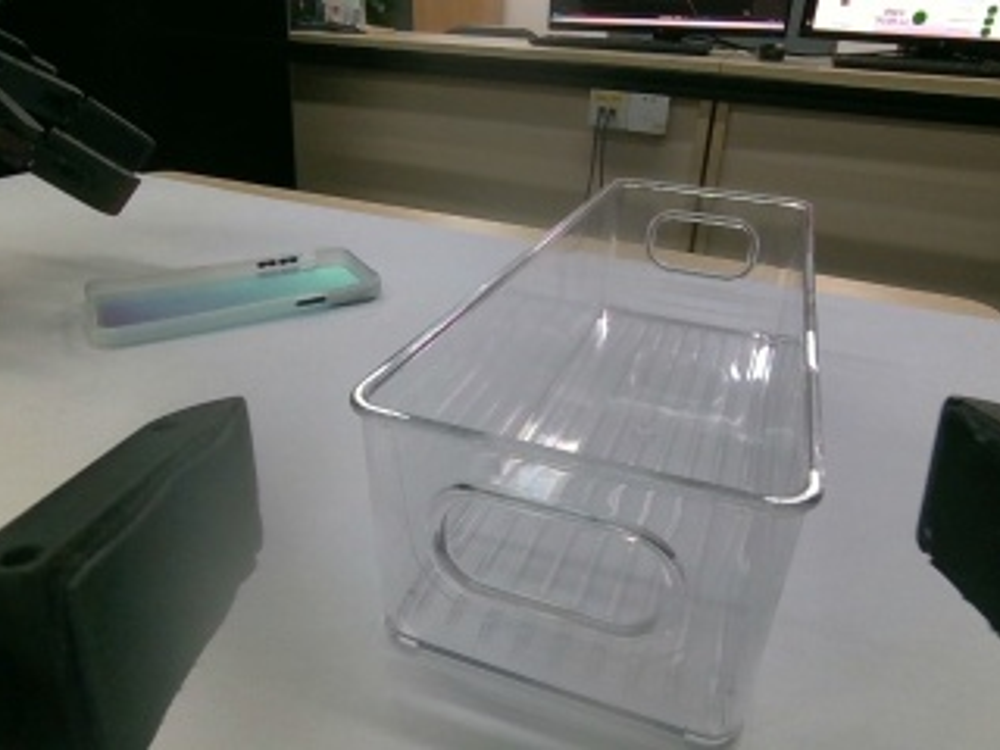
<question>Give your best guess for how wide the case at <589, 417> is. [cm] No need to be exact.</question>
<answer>10 centimeters</answer>
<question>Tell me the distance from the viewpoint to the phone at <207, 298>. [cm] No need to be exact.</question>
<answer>38 centimeters</answer>
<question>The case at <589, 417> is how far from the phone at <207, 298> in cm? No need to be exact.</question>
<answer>23 centimeters</answer>
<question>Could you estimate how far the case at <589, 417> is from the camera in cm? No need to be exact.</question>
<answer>28 centimeters</answer>
